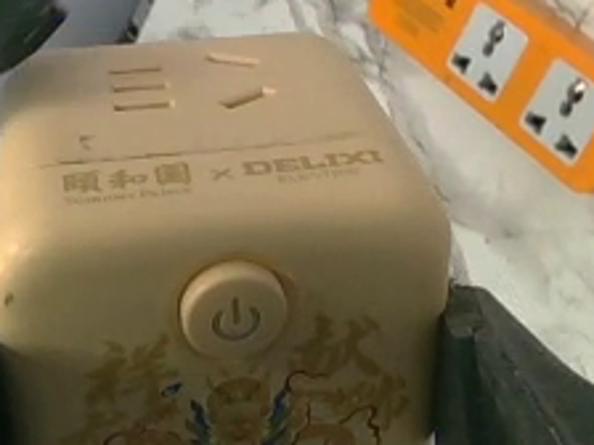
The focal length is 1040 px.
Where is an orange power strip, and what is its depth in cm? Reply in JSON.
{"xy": [582, 109], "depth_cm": 42.6}
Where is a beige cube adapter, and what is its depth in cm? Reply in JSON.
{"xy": [216, 242], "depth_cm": 11.6}
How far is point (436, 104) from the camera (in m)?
0.523
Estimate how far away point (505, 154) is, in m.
0.491
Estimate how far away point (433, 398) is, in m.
0.131
